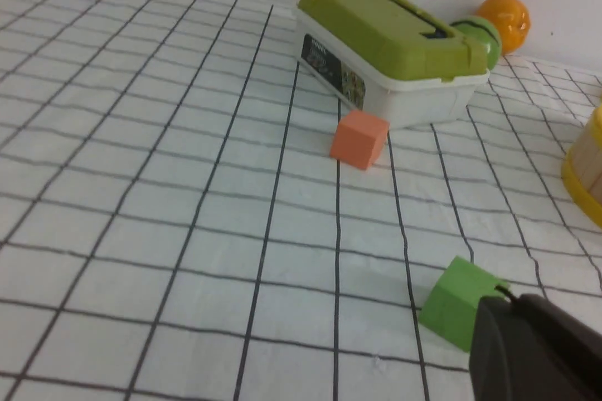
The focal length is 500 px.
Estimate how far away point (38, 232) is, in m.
0.299
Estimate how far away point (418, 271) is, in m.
0.339
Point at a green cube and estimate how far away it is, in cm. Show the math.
Location: (456, 301)
Edges: (440, 336), (481, 269)
Size in pixels = √((481 - 440)² + (336 - 269)²) = 79 px
True size ≈ 4.6 cm
Distance from the camera = focal length · true size / size in pixels = 500 · 4.6 / 79 = 29.1 cm
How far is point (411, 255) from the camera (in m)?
0.351
